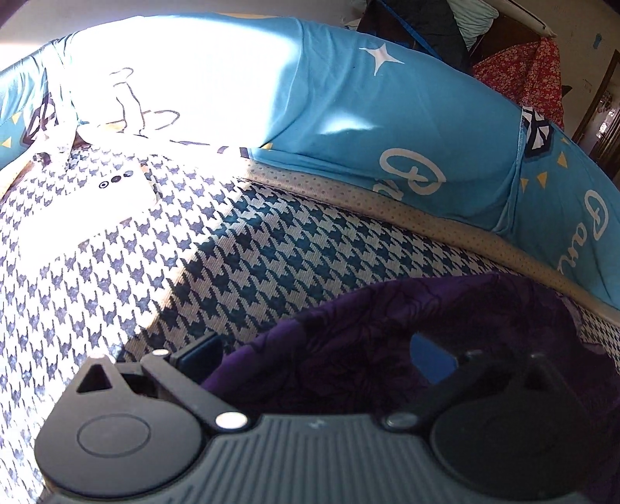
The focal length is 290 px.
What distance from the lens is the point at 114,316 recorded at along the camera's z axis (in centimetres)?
18.0

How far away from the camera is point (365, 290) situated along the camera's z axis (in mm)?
205

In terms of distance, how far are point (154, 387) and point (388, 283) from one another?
177 millimetres

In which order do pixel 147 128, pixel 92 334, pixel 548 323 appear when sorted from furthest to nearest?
pixel 147 128
pixel 548 323
pixel 92 334

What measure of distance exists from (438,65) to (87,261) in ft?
1.335

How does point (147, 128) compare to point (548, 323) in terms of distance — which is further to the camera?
point (147, 128)

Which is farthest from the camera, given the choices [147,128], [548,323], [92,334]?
[147,128]

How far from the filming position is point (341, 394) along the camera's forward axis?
187mm

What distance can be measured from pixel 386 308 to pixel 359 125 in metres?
0.198

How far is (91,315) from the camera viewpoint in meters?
0.175

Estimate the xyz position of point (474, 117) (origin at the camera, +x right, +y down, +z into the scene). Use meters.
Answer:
(0.173, -0.166, 0.253)

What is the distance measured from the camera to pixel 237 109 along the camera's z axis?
0.288 m

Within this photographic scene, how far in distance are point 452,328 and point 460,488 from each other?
0.671 feet

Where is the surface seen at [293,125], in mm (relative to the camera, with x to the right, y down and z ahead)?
(-26, -158, 295)

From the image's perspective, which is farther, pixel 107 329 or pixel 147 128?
pixel 147 128

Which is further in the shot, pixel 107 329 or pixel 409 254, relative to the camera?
pixel 409 254

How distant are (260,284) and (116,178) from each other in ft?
0.684

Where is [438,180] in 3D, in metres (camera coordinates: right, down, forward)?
(0.139, -0.099, 0.299)

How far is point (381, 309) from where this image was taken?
0.677 ft

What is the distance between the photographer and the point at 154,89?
27.6 cm

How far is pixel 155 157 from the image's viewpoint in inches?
11.53

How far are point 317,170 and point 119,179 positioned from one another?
0.225 meters

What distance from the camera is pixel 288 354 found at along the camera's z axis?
7.11 inches
